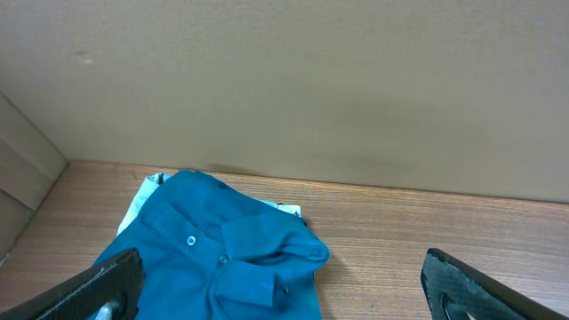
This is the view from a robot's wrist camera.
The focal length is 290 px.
the blue shirt seen at (234, 253) distance from viewpoint	342 millimeters
the blue shirt seen at (234, 253) lateral side	left
